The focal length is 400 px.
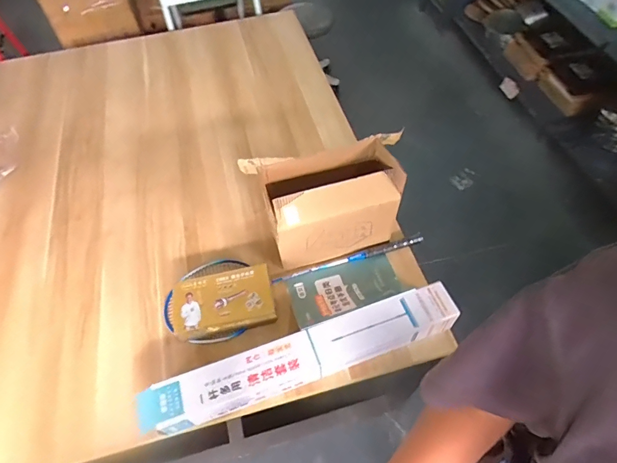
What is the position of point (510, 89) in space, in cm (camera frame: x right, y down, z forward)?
(106.8, -75.2, 212.8)

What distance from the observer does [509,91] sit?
213.8 centimetres

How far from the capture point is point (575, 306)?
0.233 m

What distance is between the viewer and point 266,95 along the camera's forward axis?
1344 millimetres

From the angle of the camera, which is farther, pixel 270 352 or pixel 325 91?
pixel 325 91

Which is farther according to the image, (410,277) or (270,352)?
(410,277)

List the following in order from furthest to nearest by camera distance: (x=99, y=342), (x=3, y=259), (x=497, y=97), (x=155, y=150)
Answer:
(x=497, y=97), (x=155, y=150), (x=3, y=259), (x=99, y=342)

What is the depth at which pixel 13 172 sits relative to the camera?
1.167 meters

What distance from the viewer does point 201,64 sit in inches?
58.44

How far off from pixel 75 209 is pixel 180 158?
0.320 meters

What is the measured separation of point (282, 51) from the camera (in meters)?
1.427

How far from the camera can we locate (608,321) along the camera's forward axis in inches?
8.38

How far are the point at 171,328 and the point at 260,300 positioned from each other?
0.231m

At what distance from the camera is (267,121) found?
4.266ft

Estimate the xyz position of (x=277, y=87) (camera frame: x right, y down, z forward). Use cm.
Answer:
(-10.5, -48.1, 134.7)

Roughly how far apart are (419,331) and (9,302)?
3.105 feet

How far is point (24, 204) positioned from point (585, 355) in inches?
51.88

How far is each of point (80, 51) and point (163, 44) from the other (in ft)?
1.120

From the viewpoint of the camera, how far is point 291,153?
1.239 meters

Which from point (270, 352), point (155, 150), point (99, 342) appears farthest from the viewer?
point (155, 150)

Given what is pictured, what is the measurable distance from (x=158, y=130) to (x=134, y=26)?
1.328m

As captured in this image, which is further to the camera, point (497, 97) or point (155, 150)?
point (497, 97)

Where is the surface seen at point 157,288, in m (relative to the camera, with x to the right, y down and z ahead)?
(-0.371, 0.139, 0.985)
